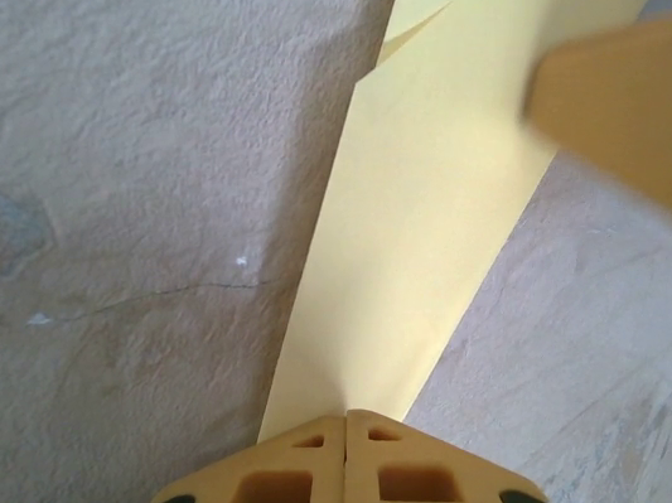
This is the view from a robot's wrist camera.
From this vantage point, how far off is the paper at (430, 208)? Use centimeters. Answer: 9.1 cm
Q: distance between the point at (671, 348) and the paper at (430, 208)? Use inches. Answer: 6.1 in
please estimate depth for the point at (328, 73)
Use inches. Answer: 2.9 in
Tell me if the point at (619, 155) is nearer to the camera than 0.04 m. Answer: no
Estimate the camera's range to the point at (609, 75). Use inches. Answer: 3.3 in
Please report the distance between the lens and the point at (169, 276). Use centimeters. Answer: 6.7 cm
